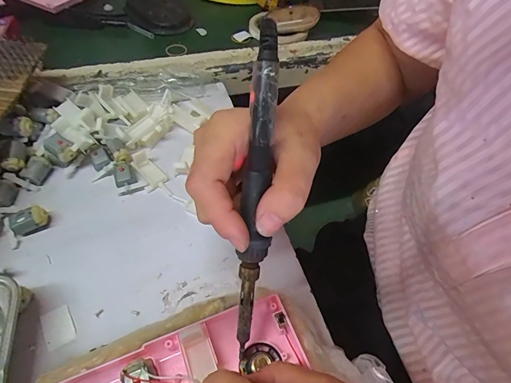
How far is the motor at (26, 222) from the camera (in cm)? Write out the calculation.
Edge pixels: (10, 228), (49, 213)
Real size across the view ~ 3.8 cm
Size in the image = sqrt((49 - 10)**2 + (228 - 213)**2) = 42 px
Focal length ~ 330 px
Distance = focal length * real size / size in the image = 330 * 3.8 / 42 = 29.9 cm
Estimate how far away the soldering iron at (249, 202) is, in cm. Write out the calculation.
Edge pixels: (260, 20), (265, 365)
Real size across the view ~ 20.2 cm
Size in the image = sqrt((265 - 260)**2 + (365 - 20)**2) = 345 px
Distance = focal length * real size / size in the image = 330 * 20.2 / 345 = 19.3 cm
